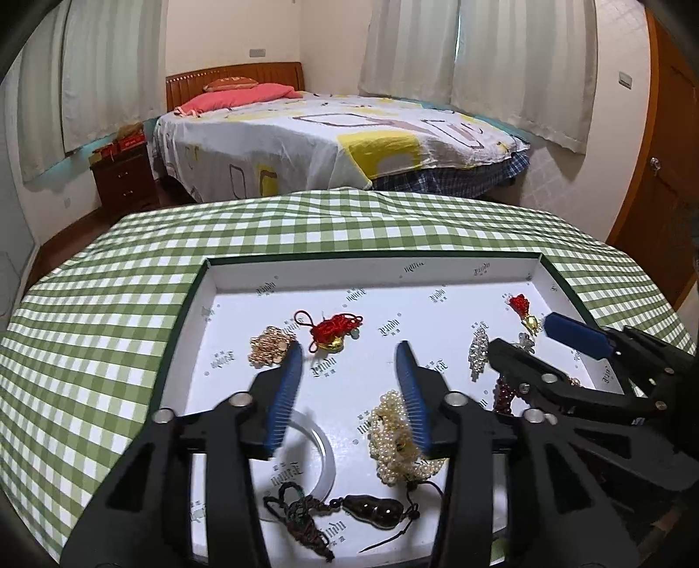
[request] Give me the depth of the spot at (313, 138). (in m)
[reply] It's 0.44m away.
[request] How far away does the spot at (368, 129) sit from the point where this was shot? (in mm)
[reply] I'd estimate 502mm.
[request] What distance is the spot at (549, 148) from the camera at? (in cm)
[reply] 112cm from the camera.
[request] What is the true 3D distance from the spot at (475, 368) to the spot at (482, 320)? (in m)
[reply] They're about 0.05m apart.
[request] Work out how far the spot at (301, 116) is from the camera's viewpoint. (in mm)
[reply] Estimated at 639mm.
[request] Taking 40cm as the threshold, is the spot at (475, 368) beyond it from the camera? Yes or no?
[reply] No.
